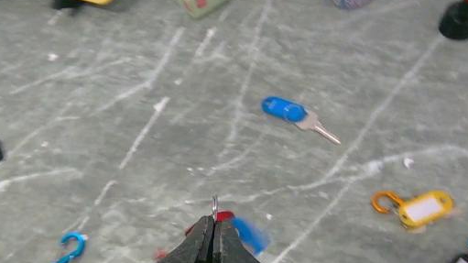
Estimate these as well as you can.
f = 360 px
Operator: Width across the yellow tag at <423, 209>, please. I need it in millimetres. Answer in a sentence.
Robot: The estimated width of the yellow tag at <423, 209> is 23 mm.
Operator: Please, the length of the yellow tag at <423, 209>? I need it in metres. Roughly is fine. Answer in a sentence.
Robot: At its longest, the yellow tag at <423, 209> measures roughly 0.05 m.
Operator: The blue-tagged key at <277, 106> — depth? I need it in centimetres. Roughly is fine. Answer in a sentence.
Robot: The camera is separated from the blue-tagged key at <277, 106> by 38 cm.
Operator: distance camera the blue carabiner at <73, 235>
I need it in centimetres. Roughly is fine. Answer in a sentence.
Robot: The z-distance from the camera to the blue carabiner at <73, 235> is 34 cm.
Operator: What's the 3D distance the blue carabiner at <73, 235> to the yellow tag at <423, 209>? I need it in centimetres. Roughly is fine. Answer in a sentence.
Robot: Measured in 3D, the distance from the blue carabiner at <73, 235> to the yellow tag at <423, 209> is 32 cm.
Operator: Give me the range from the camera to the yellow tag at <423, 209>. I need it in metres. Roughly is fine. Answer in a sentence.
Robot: From where the picture was taken, the yellow tag at <423, 209> is about 0.30 m away.
